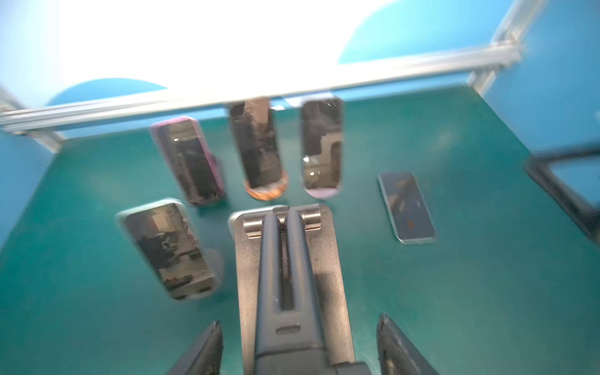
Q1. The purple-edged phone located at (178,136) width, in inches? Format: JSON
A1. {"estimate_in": 2.9}

